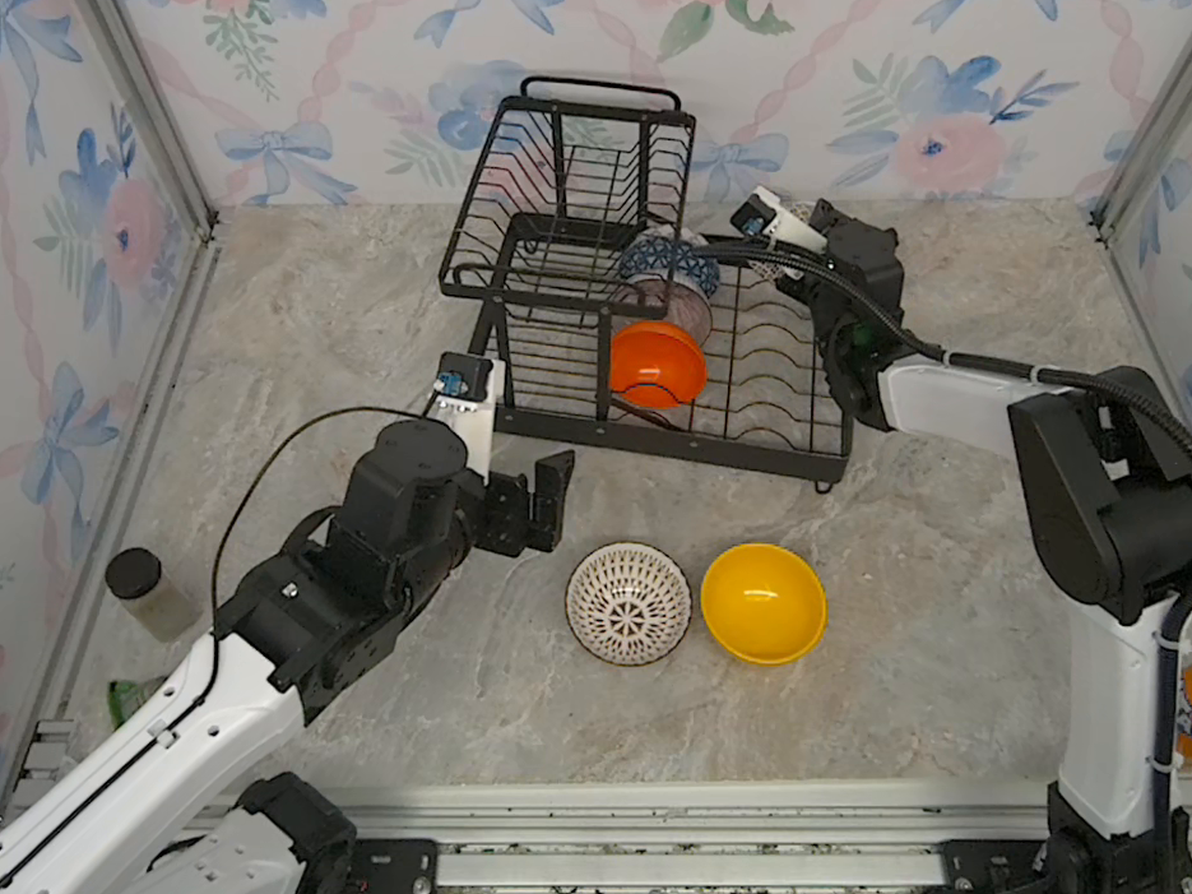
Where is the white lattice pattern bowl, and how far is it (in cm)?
(626, 596), 89.7 cm
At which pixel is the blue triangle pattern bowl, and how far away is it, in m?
(675, 251), 1.112 m
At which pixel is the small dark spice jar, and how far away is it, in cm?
(133, 571), 81.6 cm
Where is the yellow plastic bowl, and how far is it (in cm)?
(764, 605), 86.9 cm
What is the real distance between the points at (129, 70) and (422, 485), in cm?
74.9
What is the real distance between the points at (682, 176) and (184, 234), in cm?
70.8
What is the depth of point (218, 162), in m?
1.199
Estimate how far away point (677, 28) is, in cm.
106.5
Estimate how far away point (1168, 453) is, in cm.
57.9
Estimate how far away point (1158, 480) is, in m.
0.574
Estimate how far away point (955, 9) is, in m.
1.052
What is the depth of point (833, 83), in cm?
112.4
